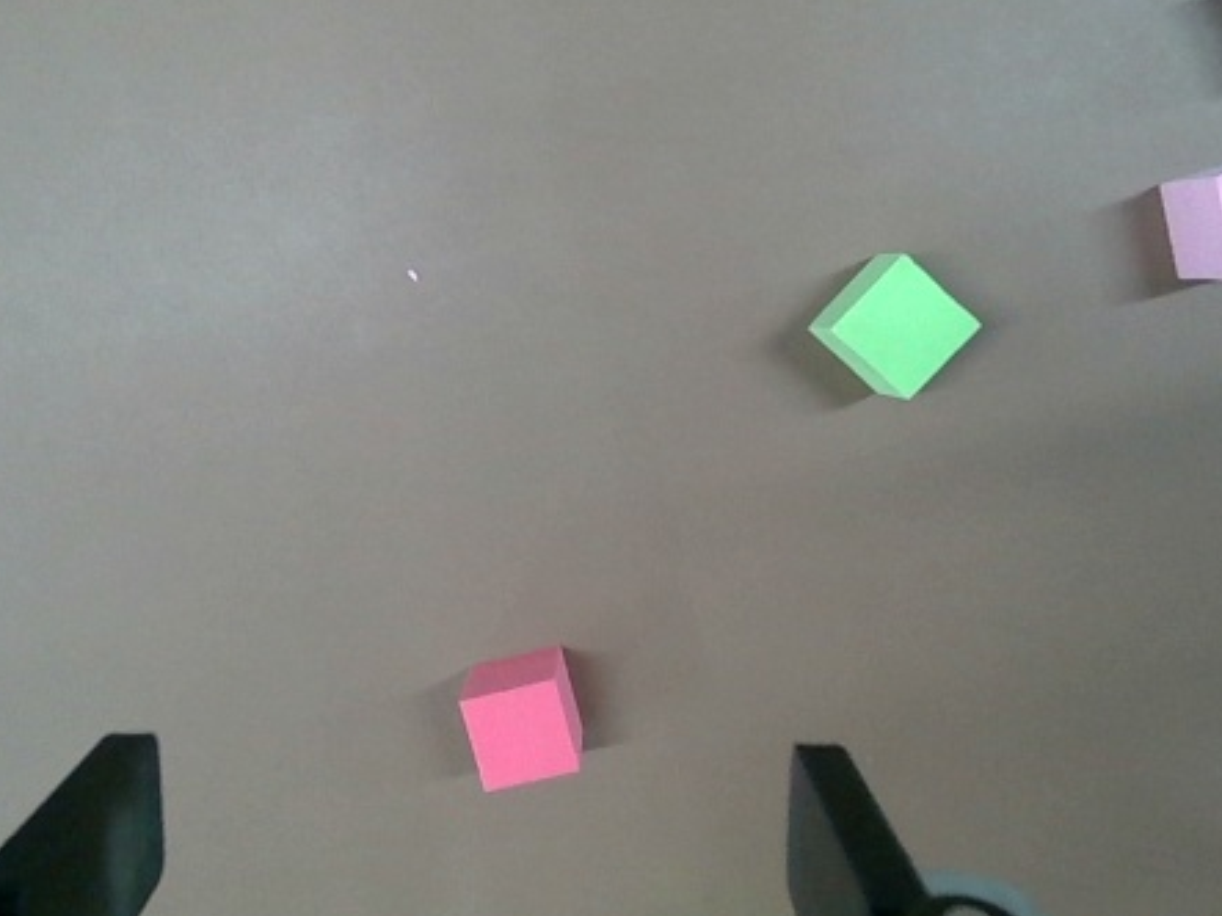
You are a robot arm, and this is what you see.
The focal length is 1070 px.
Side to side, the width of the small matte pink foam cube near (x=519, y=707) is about 67 millimetres.
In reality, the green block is 68 millimetres wide.
